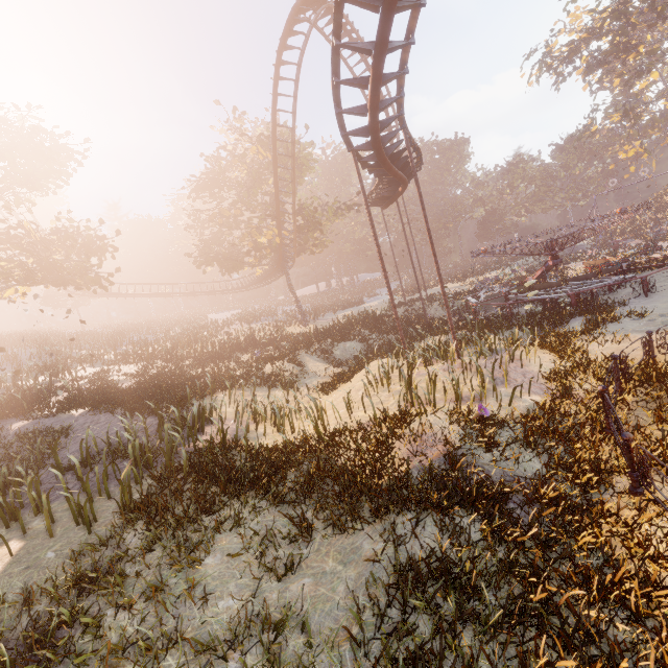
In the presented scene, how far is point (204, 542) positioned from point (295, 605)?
2.09m

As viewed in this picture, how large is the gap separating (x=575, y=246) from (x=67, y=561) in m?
53.3

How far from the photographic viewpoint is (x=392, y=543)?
490 cm

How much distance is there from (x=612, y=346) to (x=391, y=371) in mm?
7663

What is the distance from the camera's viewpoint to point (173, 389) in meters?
15.7

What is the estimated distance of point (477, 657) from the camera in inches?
135

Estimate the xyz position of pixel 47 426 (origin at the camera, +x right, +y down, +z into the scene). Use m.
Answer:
(-11.25, 3.63, 13.12)

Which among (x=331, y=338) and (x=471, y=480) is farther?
(x=331, y=338)

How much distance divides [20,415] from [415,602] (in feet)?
63.8

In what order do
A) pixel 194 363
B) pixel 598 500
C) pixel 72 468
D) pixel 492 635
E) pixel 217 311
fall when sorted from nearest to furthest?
pixel 492 635, pixel 598 500, pixel 72 468, pixel 194 363, pixel 217 311

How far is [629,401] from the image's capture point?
854 cm

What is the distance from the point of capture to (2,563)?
6043 mm

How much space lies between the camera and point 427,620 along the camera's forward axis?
13.5 feet

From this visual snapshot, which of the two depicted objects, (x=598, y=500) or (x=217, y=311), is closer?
(x=598, y=500)

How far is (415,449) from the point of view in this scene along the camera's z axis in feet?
24.5

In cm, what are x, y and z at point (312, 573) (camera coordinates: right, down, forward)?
(-33, 373, 521)

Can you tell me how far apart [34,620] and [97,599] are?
2.53ft

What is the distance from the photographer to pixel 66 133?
19438 mm

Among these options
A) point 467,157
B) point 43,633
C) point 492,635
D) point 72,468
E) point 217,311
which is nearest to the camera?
point 492,635

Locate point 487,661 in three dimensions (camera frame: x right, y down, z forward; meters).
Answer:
(1.59, 3.39, 3.46)

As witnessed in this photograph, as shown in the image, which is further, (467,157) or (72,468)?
(467,157)

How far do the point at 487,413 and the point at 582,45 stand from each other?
166 feet

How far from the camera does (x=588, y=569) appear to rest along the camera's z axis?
189 inches
